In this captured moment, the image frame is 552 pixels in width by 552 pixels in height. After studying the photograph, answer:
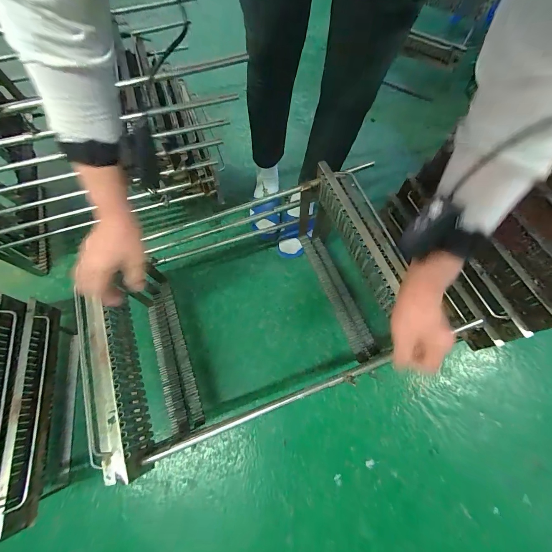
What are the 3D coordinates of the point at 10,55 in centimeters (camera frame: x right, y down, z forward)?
(-66.6, -55.4, 69.6)

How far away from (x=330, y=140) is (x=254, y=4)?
27.8 centimetres

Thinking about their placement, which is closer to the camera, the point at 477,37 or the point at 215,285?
the point at 215,285

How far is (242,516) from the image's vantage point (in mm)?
621

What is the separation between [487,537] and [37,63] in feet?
3.596

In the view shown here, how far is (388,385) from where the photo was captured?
73.6 centimetres

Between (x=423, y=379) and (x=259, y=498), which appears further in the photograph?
(x=423, y=379)

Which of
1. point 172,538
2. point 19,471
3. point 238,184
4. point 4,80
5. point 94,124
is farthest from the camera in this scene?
point 238,184

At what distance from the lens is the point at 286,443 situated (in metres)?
0.681

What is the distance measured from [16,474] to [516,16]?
34.72 inches

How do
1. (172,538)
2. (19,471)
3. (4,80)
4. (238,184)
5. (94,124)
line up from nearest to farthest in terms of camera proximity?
(94,124), (19,471), (172,538), (4,80), (238,184)

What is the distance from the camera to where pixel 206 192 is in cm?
74.4

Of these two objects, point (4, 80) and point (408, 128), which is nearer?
point (4, 80)

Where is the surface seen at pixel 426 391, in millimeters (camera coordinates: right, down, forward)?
(397, 304, 728)

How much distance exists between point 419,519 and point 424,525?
1.3cm

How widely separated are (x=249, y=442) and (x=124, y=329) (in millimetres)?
417

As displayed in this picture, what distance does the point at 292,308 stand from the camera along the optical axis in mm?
817

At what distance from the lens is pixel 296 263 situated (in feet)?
2.883

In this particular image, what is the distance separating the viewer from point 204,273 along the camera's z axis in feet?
2.855

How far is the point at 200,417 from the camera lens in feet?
1.965

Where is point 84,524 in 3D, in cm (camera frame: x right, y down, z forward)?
(-44.1, 57.0, 64.1)

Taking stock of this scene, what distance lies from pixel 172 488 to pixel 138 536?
10.5cm

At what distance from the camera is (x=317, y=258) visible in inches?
29.21
